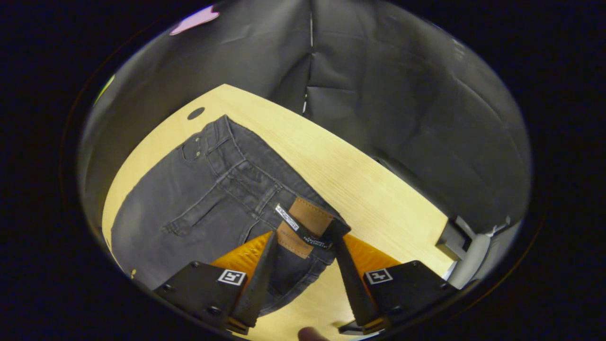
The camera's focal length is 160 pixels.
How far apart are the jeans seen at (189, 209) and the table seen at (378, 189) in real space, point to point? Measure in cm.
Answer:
Around 22.4 centimeters.
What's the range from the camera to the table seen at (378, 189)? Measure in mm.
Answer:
Around 166 millimeters.
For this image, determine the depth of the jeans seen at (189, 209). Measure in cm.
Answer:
Around 13.8 centimeters.
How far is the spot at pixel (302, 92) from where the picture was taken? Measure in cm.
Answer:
Around 70.6 centimeters.
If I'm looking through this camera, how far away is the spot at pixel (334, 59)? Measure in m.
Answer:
Around 0.523 meters.
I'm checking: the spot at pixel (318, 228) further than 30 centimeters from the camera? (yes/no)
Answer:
No.
